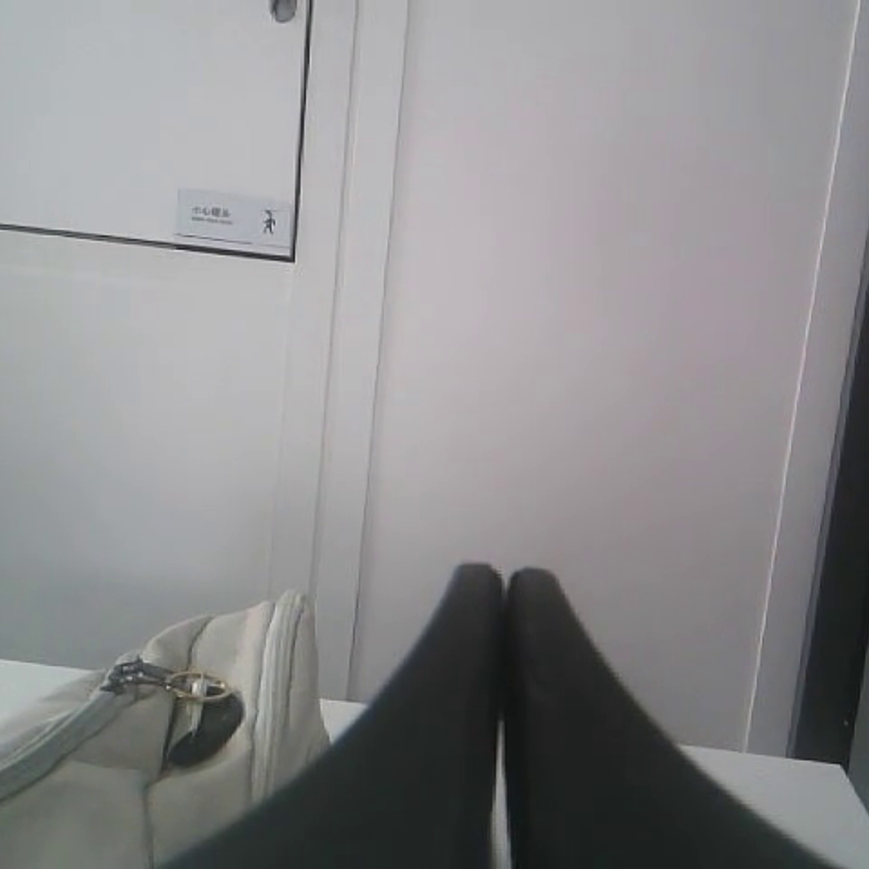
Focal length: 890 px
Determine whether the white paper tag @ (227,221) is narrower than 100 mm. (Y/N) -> Y
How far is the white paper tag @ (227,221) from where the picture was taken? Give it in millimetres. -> 1117 mm
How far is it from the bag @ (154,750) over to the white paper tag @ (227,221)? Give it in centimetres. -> 84 cm
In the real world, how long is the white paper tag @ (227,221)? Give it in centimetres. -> 15 cm
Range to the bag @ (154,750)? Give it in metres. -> 0.39 m
